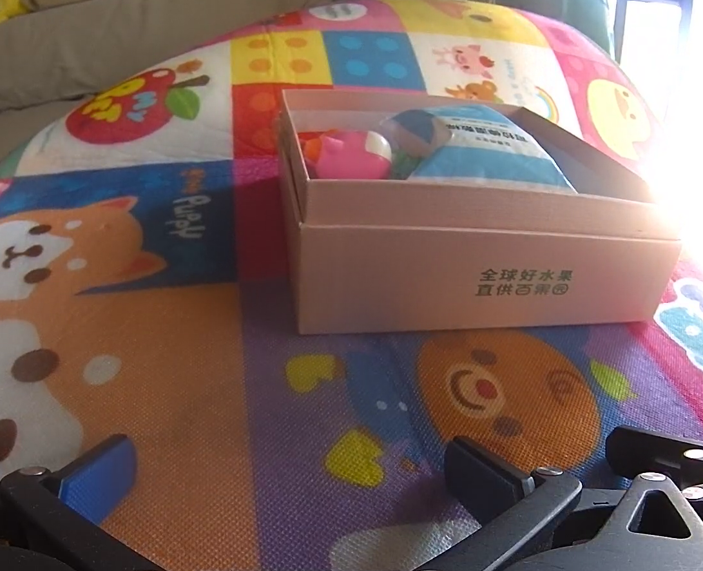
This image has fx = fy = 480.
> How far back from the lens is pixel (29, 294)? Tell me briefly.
Approximately 21.5 centimetres.
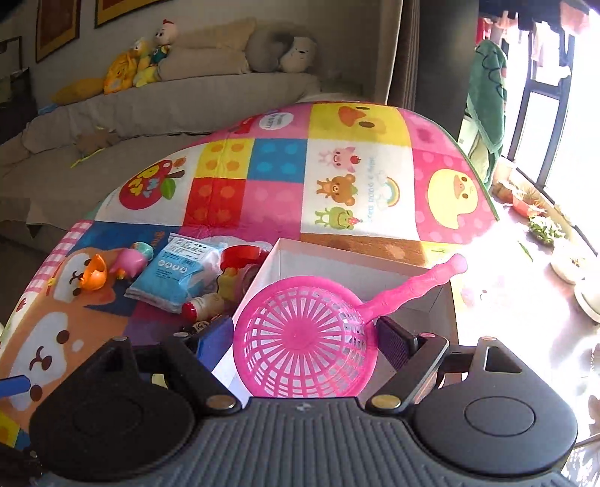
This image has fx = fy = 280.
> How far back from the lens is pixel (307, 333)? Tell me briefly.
Approximately 12.5 centimetres.
